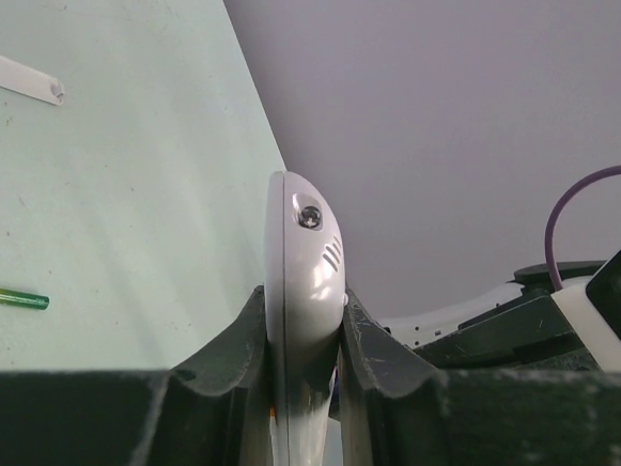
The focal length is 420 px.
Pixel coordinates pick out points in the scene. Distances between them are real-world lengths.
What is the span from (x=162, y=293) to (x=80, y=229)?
10.4 centimetres

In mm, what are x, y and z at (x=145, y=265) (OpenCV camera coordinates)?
(-165, 33, 417)

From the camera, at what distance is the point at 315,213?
0.356ft

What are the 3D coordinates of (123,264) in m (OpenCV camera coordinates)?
(-0.176, 0.030, 0.393)

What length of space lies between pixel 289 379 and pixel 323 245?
3.6 cm

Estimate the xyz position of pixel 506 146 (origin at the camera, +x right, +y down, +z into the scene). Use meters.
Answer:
(0.339, -0.149, 0.719)

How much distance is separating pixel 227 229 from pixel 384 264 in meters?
0.39

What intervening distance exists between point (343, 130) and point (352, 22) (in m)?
0.19

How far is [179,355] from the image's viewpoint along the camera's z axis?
1.390ft

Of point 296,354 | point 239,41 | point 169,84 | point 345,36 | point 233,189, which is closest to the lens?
point 296,354

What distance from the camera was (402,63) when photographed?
73.8 centimetres

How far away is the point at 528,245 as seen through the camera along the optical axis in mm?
750

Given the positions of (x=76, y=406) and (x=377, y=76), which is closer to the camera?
(x=76, y=406)

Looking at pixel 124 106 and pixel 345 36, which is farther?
pixel 345 36

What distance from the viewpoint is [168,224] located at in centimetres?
46.4

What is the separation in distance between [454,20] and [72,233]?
2.174 feet

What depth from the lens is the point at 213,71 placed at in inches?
25.50

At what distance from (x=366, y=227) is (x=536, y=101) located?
368 millimetres

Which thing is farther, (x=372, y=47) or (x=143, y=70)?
(x=372, y=47)

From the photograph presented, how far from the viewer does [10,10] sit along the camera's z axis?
361 mm

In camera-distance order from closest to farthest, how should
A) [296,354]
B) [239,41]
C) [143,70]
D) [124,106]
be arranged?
[296,354], [124,106], [143,70], [239,41]

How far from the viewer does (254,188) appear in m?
0.66

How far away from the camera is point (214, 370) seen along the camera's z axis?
0.08 metres
